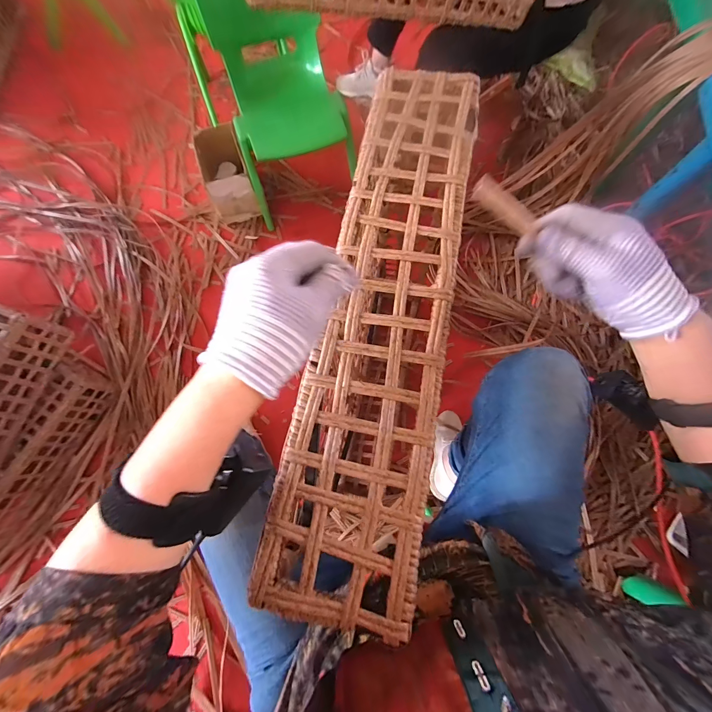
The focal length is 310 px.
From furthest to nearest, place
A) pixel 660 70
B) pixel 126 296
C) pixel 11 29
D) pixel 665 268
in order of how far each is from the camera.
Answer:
pixel 11 29 > pixel 126 296 > pixel 660 70 > pixel 665 268

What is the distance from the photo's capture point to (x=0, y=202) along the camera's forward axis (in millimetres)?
1211

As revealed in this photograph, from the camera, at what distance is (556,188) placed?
1.013 m

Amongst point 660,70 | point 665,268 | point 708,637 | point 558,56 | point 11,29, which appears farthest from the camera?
point 11,29

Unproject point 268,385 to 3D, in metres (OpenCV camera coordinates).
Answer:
(-0.055, 0.019, 0.197)

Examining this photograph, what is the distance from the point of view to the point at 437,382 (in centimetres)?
29.4

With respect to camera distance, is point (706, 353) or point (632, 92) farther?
point (632, 92)

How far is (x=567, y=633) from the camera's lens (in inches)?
8.55

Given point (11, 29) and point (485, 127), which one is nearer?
point (485, 127)

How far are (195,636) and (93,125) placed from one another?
1.935 m

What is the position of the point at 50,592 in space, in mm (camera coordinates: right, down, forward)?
(-168, 129, 170)

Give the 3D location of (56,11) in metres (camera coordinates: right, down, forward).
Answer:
(-1.391, -1.598, 1.441)

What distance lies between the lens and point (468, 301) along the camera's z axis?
1.026 metres

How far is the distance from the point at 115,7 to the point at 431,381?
236.4 cm

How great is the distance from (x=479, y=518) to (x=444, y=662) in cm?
25.8

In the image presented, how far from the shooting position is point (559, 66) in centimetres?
88.1

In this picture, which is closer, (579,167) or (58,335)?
(58,335)

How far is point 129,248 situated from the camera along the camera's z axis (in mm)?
1123

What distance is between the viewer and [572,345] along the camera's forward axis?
911 millimetres

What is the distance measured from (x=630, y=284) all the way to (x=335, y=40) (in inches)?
71.02

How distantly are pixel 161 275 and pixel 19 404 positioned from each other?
0.538 metres

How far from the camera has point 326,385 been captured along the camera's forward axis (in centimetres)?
29.8

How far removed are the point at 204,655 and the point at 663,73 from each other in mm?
1796
